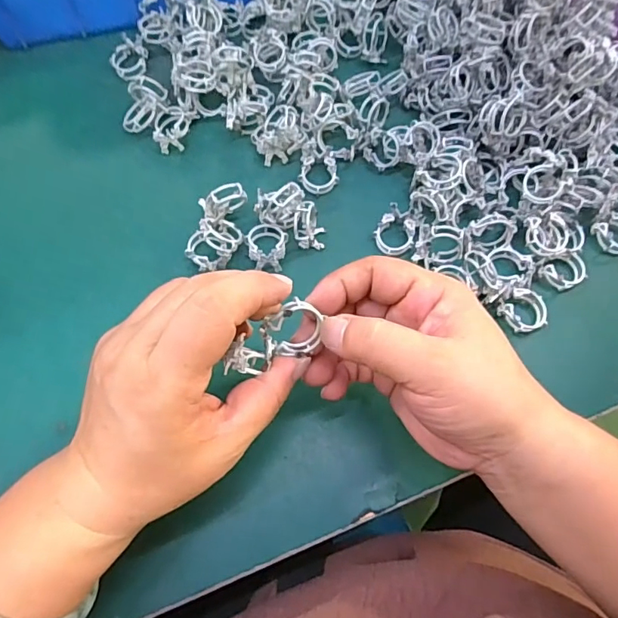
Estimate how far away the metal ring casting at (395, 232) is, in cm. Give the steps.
Edge pixels: (409, 211), (385, 254)
Physical span ≈ 3.3 cm
Apparent span = √((409 - 385)² + (254 - 211)²) = 49 px
Focal length ≈ 480 px
Distance = focal length · physical span / apparent span = 480 · 3.3 / 49 = 32.3 cm
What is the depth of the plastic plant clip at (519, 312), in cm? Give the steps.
Edge pixels: (495, 310), (547, 310)
Physical span ≈ 3.2 cm
Apparent span = 547 - 495 = 52 px
Distance = focal length · physical span / apparent span = 480 · 3.2 / 52 = 29.5 cm
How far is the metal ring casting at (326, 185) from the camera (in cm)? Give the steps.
Edge pixels: (298, 177), (339, 177)
Physical span ≈ 2.9 cm
Apparent span = 339 - 298 = 41 px
Distance = focal length · physical span / apparent span = 480 · 2.9 / 41 = 34.0 cm
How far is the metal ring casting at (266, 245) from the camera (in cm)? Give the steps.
Edge pixels: (266, 224), (266, 269)
Physical span ≈ 3.0 cm
Apparent span = 269 - 224 = 45 px
Distance = focal length · physical span / apparent span = 480 · 3.0 / 45 = 32.0 cm
